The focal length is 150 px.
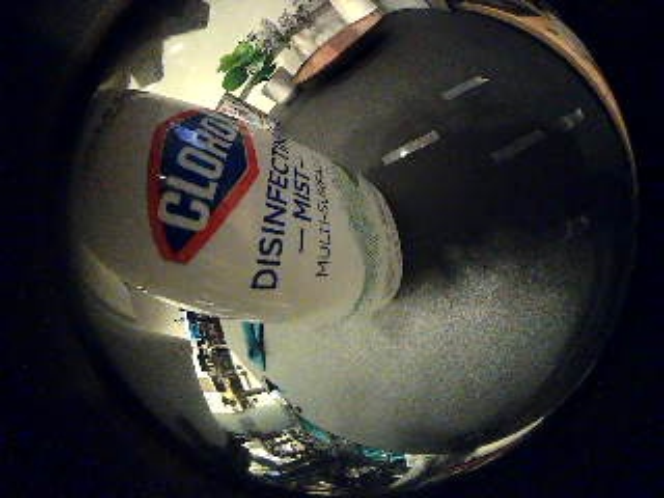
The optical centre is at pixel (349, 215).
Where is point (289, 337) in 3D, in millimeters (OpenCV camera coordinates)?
(-81, 164, 153)

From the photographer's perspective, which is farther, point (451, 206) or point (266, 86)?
point (266, 86)

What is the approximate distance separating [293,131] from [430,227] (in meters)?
0.31

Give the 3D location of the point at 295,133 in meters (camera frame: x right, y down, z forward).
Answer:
(-0.113, -0.148, 0.276)

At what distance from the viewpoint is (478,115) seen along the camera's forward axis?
0.09 meters

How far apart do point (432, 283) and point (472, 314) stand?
33 millimetres

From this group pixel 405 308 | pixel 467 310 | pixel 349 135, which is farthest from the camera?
pixel 349 135

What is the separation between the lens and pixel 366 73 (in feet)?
0.63

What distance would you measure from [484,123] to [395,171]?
0.269 ft

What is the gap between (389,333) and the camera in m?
0.09

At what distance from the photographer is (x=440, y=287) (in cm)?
8.2

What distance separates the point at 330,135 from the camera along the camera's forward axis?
19.5 centimetres

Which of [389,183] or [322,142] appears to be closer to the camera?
[389,183]

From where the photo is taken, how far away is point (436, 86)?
0.11 metres

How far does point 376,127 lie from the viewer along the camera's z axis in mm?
148

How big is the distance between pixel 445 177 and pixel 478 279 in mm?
69

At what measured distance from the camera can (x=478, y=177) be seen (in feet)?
0.27

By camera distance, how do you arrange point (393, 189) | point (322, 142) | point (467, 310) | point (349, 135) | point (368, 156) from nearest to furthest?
point (467, 310) < point (393, 189) < point (368, 156) < point (349, 135) < point (322, 142)

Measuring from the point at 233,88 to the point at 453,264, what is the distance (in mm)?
594

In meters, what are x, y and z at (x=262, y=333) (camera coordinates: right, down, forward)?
(-0.152, 0.208, 0.190)

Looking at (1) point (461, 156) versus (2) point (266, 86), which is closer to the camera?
(1) point (461, 156)

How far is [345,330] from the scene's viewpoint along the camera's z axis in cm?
11.3

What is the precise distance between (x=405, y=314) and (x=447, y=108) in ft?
0.54
